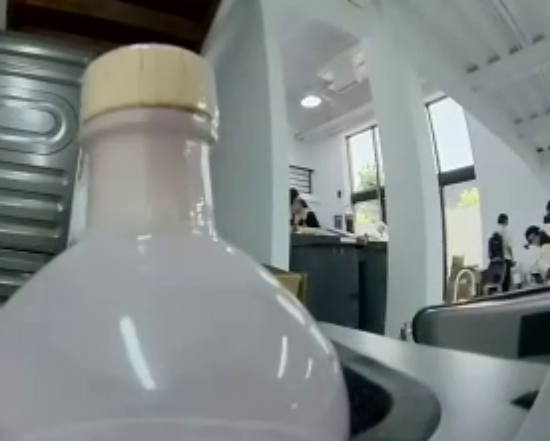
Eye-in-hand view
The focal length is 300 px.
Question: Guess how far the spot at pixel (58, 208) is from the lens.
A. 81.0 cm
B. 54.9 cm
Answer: A

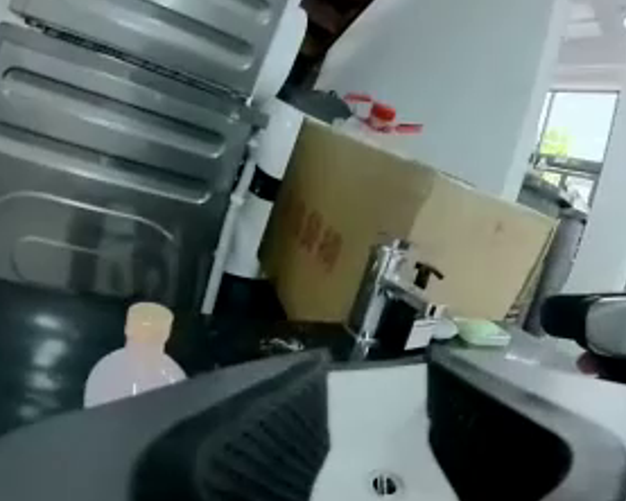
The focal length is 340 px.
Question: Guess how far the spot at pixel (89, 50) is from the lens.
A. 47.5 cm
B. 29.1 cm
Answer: A

